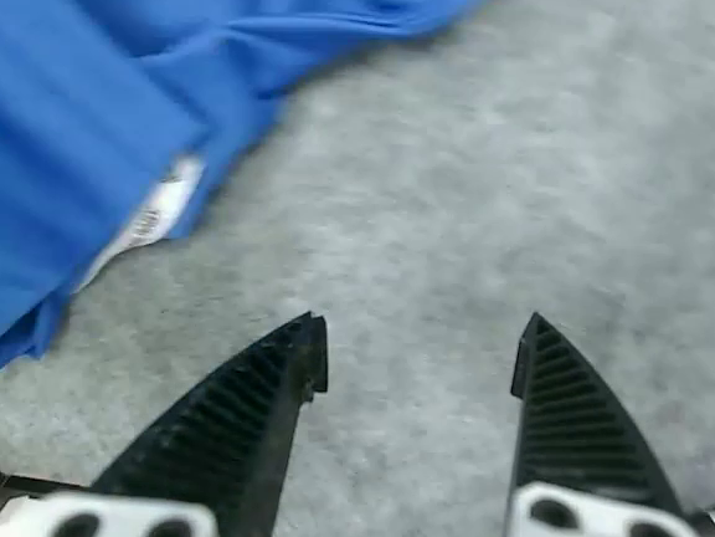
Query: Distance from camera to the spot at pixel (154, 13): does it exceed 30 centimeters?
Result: no
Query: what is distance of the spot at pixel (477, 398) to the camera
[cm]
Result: As far as I can tell, the spot at pixel (477, 398) is 21.5 centimeters from the camera.
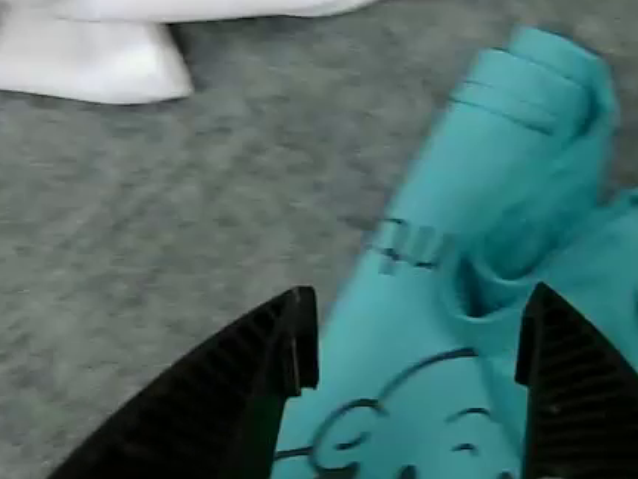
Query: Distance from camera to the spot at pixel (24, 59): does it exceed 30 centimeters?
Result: no
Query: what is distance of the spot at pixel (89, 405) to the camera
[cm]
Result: As far as I can tell, the spot at pixel (89, 405) is 24.3 centimeters from the camera.
